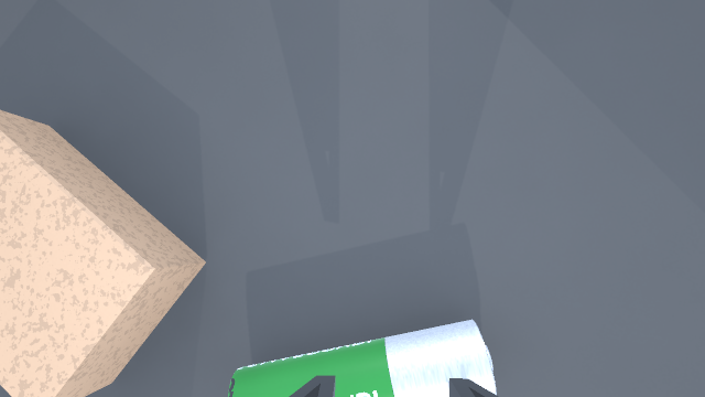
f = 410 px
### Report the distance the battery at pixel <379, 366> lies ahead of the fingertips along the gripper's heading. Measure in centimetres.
0.8 centimetres

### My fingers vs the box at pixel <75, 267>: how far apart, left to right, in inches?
3.2 inches to the left

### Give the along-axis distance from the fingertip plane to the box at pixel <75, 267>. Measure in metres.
0.008 metres

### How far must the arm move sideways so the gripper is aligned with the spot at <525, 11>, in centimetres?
4.6 centimetres to the right

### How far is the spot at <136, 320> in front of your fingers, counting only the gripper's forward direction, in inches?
0.7 inches

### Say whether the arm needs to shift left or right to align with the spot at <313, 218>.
Left

